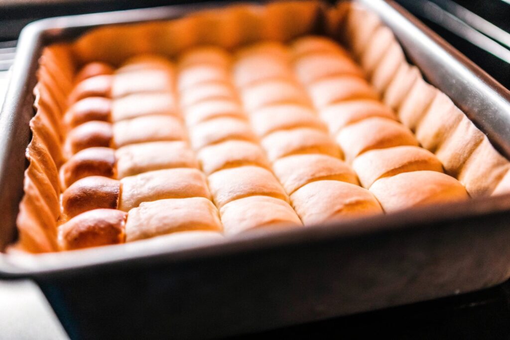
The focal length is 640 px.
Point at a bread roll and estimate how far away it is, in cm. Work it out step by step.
Pixel: (417, 190)
Opposite edges: (372, 192), (464, 188)
Span in the image = √((464 − 372)² + (192 − 188)²) = 92 px
Actual span ≈ 5.1 cm
Distance from the camera = focal length × actual span / span in the image = 640 × 5.1 / 92 = 35.5 cm
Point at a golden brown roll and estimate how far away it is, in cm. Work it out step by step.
Pixel: (171, 217)
Opposite edges: (126, 224), (217, 211)
Span in the image = √((217 − 126)² + (224 − 211)²) = 92 px
Actual span ≈ 4.9 cm
Distance from the camera = focal length × actual span / span in the image = 640 × 4.9 / 92 = 34.1 cm
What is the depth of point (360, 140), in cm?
40.0
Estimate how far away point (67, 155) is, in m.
0.40
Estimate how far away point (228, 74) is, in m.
0.49
